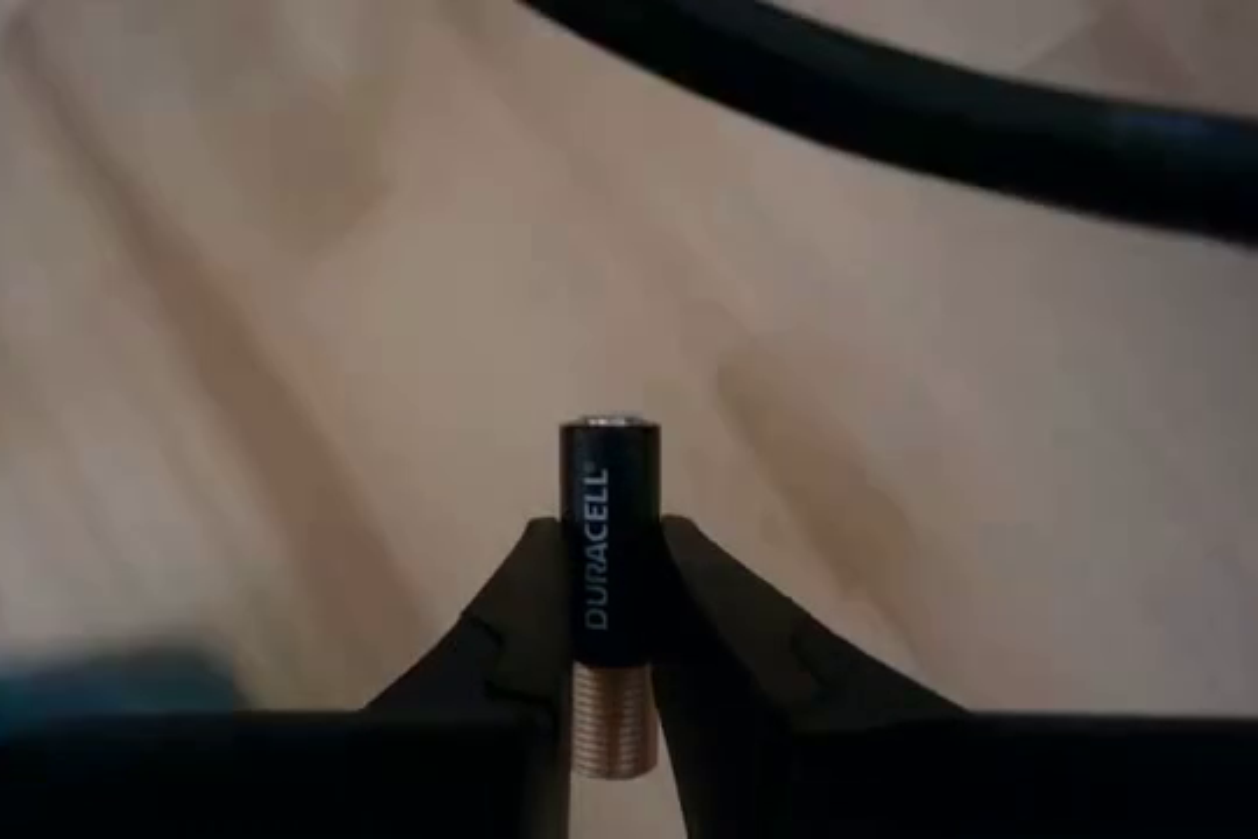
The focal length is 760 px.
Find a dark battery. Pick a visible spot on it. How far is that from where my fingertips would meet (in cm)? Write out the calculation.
Where the fingertips would meet: at (606, 558), depth ≈ 11.0 cm
Dark battery: at (611, 443), depth ≈ 9.6 cm
Forward = object depth − fingertip depth = 9.6 − 11.0 = -1.4 cm
Right of the fingertips ≈ -0.1 cm
Down from the fingertips ≈ -1.7 cm
Distance = √(forward² + right² + down²) = √((-1.4)² + (-0.1)² + (-1.7)²) = 2.2 cm
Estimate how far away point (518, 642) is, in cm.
6.9
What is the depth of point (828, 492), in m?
0.203
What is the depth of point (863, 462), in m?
0.201
